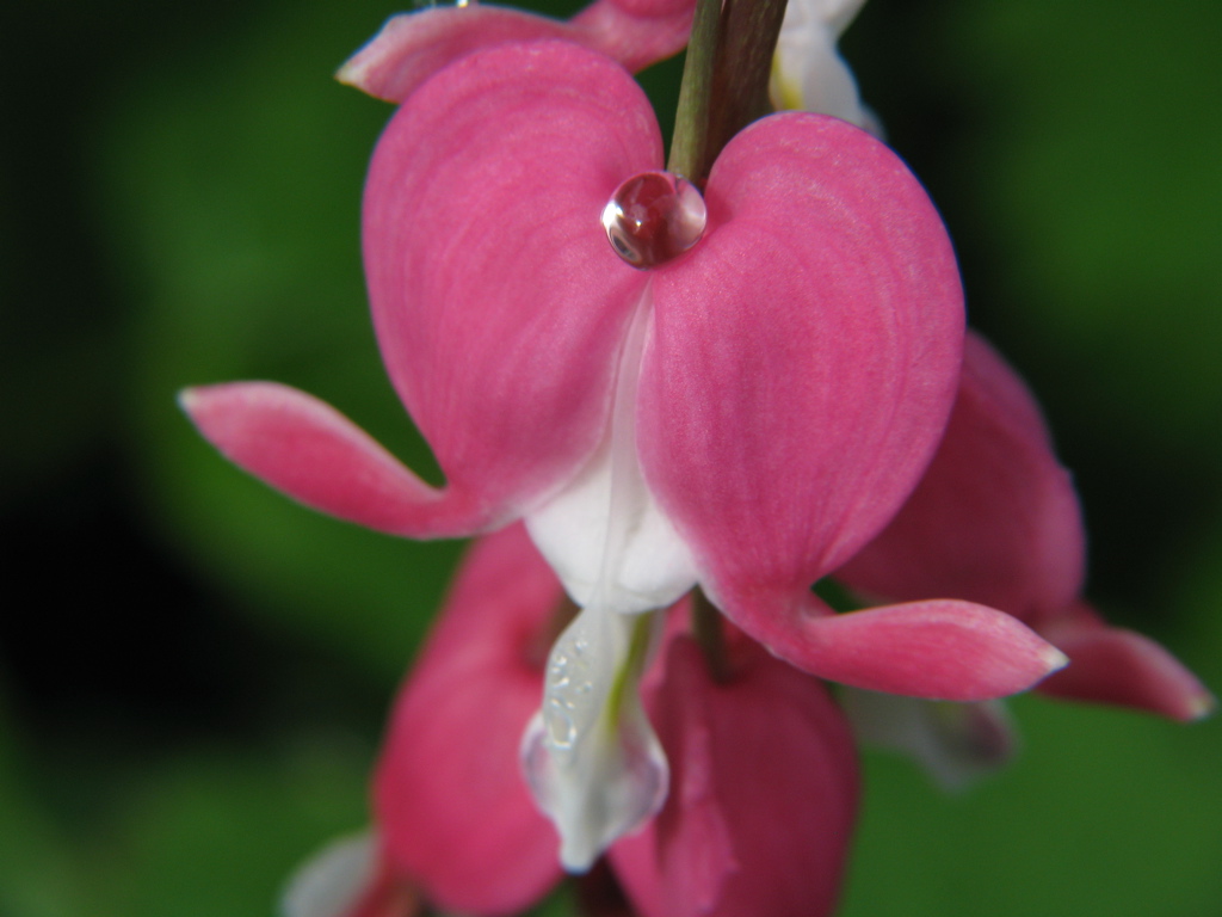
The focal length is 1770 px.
To fit around the curved pink petal @ column 800, row 362, the fingers should spread 1.0 centimetres.
Measured across, the drooping flower @ column 648, row 391 comes to 2.9 centimetres.
The longest visible dimension of the white inner petal @ column 610, row 635 is 2.1 centimetres.
The camera sees the drooping flower @ column 648, row 391 at a depth of 6.1 centimetres.
